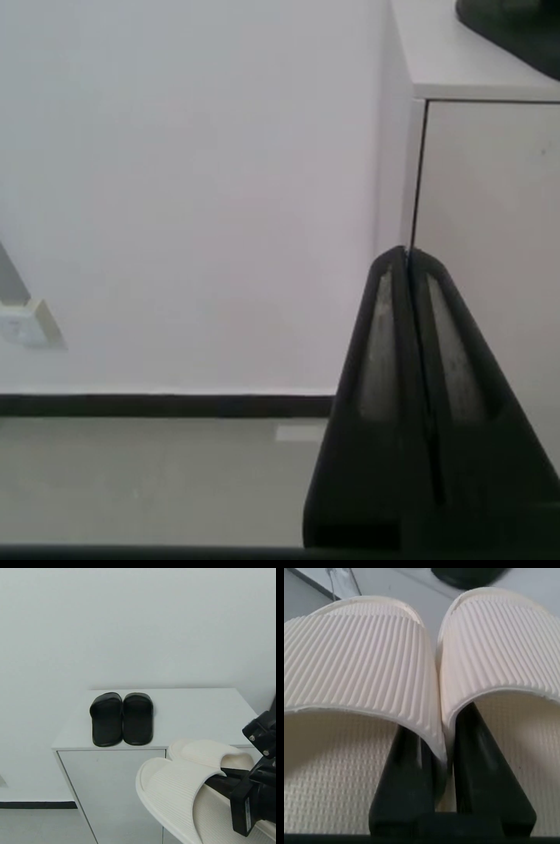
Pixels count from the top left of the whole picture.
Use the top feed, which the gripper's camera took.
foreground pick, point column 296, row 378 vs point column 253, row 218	Point column 253, row 218
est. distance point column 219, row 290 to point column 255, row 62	33.7 centimeters
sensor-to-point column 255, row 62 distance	58.7 centimeters
